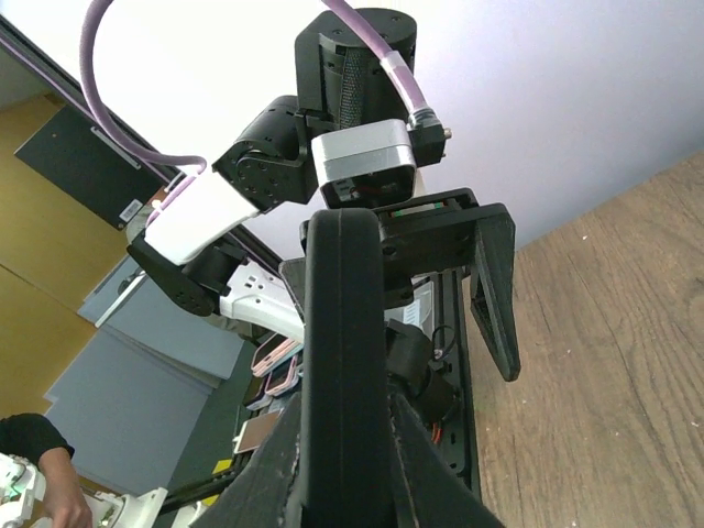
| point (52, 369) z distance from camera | 281.9 cm |
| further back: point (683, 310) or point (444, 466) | Point (683, 310) |
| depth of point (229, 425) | 278.0 cm |
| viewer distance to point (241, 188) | 34.7 cm |
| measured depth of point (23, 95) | 309.4 cm |
